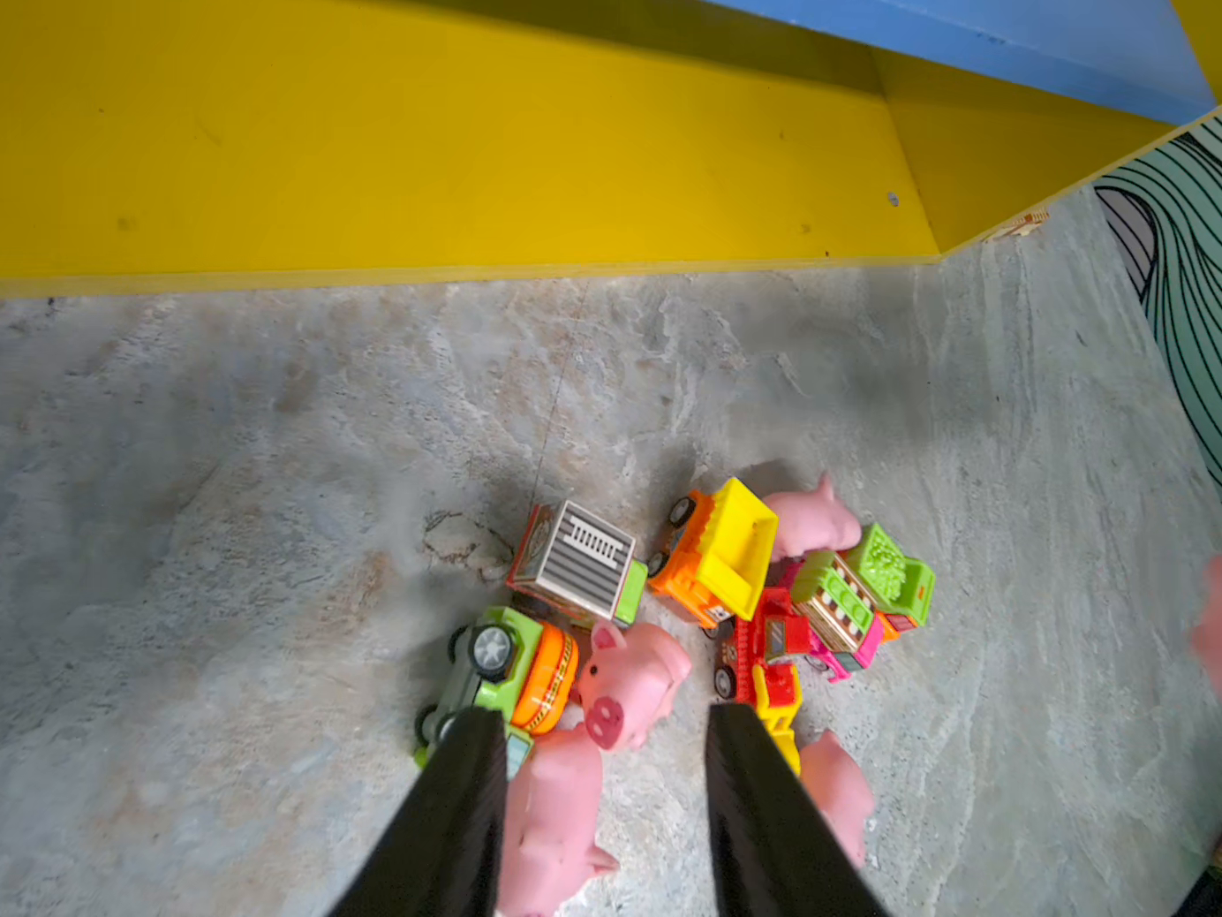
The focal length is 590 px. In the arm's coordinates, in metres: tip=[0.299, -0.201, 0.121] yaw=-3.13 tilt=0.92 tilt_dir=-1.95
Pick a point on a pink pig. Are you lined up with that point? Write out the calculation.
Pink pig: at (637, 668)
Going straight down, the gripper lands at: (452, 685)
Error right in the image ≈ 0.053 m
Error up in the image ≈ 0.004 m
Image right, in the arm's axes = (cos(yaw), sin(yaw)) = (cos(-3.13), sin(-3.13)) = (-1.000, -0.012)
Image up, in the arm's axes = (-sin(yaw), cos(yaw)) = (0.012, -1.000)
Move = error right · image right + error up · image up = 0.053 · (-1.000, -0.012) + 0.004 · (0.012, -1.000) = (-0.053, -0.005) m
Target = tip + move = (0.299, -0.201) + (-0.053, -0.005) = (0.246, -0.206) m
Distance to move = √((-0.053)² + (-0.005)²) = 0.053 m
Lined up (within 0.02 m)? 0.053 ≥ 0.02, so no
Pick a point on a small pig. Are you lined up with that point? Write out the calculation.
Small pig: at (554, 856)
Going straight down, the gripper lands at: (452, 685)
Error right in the image ≈ 0.031 m
Error up in the image ≈ -0.041 m
Image right, in the arm's axes = (cos(yaw), sin(yaw)) = (cos(-3.13), sin(-3.13)) = (-1.000, -0.012)
Image up, in the arm's axes = (-sin(yaw), cos(yaw)) = (0.012, -1.000)
Move = error right · image right + error up · image up = 0.031 · (-1.000, -0.012) + (-0.041) · (0.012, -1.000) = (-0.031, 0.041) m
Target = tip + move = (0.299, -0.201) + (-0.031, 0.041) = (0.268, -0.160) m
Distance to move = √((-0.031)² + 0.041²) = 0.051 m
Lined up (within 0.02 m)? 0.051 ≥ 0.02, so no
